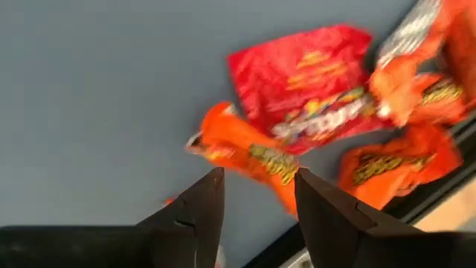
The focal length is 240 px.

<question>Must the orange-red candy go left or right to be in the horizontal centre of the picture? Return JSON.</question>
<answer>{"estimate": "left"}</answer>
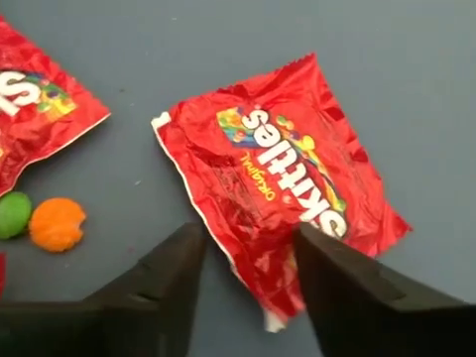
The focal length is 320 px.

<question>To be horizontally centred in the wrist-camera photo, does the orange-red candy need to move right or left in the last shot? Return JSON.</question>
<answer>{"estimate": "right"}</answer>
